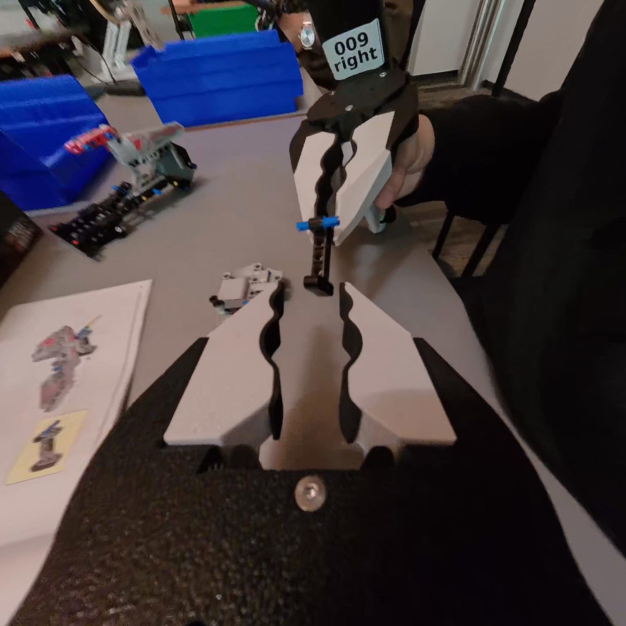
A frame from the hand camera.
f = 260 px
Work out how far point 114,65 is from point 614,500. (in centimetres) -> 141.1 centimetres.
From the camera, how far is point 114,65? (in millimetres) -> 864 millimetres.
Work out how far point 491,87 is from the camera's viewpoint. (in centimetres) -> 282.4 centimetres.
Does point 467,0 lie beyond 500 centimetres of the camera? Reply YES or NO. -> NO.
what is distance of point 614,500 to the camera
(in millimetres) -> 119 millimetres.
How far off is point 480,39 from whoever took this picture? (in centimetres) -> 273.4 centimetres.
